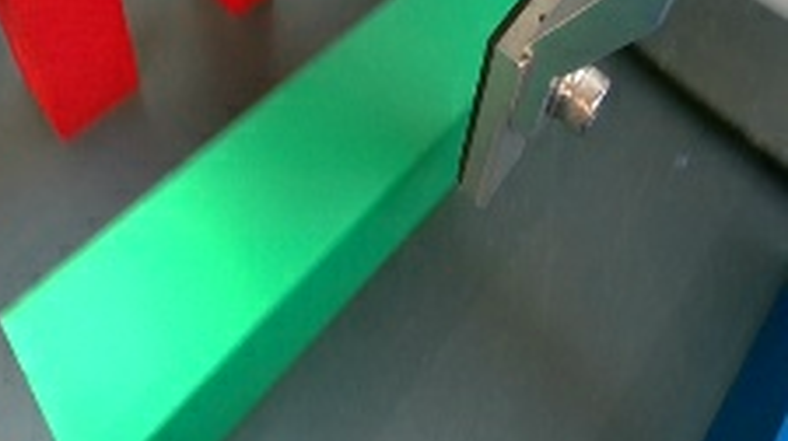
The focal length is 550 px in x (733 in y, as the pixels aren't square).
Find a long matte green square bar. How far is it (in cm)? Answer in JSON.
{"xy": [152, 344], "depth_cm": 11.6}
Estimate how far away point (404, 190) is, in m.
0.15
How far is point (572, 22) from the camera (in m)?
0.10
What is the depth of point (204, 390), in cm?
11.7
